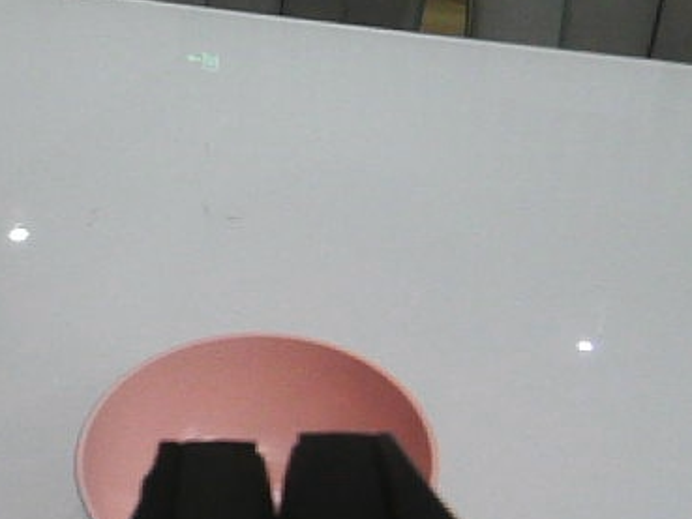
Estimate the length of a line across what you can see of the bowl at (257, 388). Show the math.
Real span ≈ 13.2 cm
Opposite edges: (78, 457), (407, 393)
Span in the image = sqrt((407 - 78)^2 + (457 - 393)^2) = 335 px
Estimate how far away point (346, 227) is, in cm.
59.2
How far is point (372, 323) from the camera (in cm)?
50.8
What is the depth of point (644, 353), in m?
0.49
